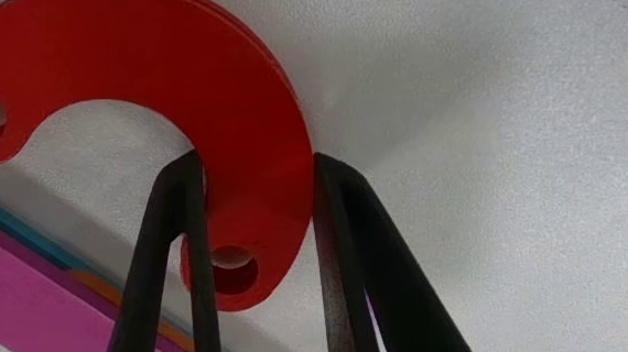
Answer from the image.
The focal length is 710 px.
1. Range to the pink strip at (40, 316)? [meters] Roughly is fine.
0.13 m
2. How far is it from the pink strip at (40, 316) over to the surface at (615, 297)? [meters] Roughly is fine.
0.11 m
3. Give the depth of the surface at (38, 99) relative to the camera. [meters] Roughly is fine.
0.11 m
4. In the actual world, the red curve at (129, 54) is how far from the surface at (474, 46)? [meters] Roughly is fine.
0.06 m
